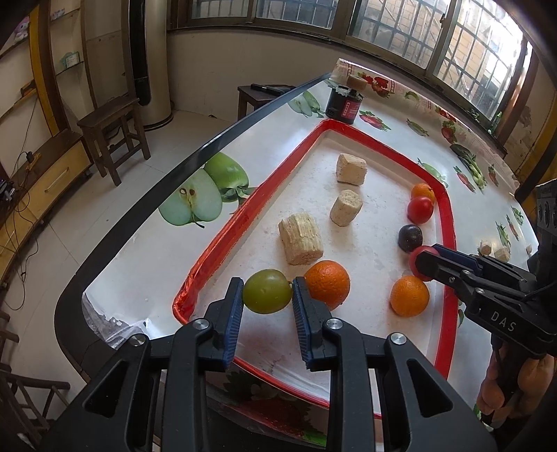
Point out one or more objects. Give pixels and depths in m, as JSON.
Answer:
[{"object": "orange", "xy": [327, 284], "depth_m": 0.126}, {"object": "wooden stool", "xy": [109, 114], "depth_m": 0.855}, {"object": "green fruit", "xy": [267, 291], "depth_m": 0.110}, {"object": "red-rimmed tray", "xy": [223, 240], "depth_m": 0.139}]

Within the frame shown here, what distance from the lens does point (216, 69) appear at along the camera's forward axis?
51.50 inches

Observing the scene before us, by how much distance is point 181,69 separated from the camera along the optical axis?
1.36 meters

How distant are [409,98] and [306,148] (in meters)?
0.46

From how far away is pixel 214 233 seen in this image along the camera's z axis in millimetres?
169

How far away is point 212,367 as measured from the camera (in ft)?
0.21

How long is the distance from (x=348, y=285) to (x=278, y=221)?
0.08m

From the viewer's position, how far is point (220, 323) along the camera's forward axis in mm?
80

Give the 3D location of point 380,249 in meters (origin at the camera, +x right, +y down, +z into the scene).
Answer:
(0.108, 0.020, 0.184)

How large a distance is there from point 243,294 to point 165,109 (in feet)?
6.44

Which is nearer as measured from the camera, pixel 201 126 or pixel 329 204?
pixel 329 204

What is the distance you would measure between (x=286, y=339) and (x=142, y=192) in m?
1.31

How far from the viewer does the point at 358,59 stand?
91.5cm

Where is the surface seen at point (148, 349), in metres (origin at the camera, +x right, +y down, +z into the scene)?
(-0.045, 0.046, 0.063)

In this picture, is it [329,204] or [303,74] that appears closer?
[329,204]

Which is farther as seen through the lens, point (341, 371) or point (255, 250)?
point (255, 250)

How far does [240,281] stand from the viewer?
0.12 meters

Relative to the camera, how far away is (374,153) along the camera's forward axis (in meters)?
0.27
